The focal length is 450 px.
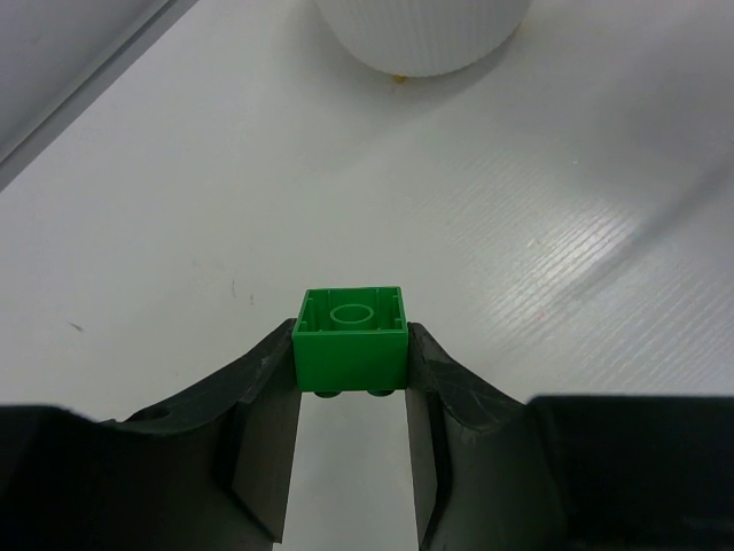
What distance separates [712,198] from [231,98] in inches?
13.04

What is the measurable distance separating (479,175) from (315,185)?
11.2 cm

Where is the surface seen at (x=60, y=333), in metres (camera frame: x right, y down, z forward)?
(-0.241, 0.040, 0.345)

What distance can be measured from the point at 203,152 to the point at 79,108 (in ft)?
0.499

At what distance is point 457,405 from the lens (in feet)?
0.257

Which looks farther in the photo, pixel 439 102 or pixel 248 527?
pixel 439 102

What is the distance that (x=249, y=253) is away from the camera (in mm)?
319

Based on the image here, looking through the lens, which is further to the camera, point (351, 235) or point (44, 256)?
point (44, 256)

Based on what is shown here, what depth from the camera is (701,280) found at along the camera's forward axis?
251 millimetres

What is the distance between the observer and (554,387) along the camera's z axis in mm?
260

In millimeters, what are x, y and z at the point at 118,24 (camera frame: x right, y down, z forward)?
(-231, -235, 406)

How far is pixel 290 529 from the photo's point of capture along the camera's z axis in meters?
0.282

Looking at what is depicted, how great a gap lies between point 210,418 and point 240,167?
292 millimetres

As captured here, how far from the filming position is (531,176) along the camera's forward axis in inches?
11.11

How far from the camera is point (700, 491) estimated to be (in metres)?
0.030

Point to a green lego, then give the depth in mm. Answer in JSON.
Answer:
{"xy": [351, 342], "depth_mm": 128}

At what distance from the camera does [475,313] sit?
277 mm

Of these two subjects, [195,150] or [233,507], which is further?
[195,150]
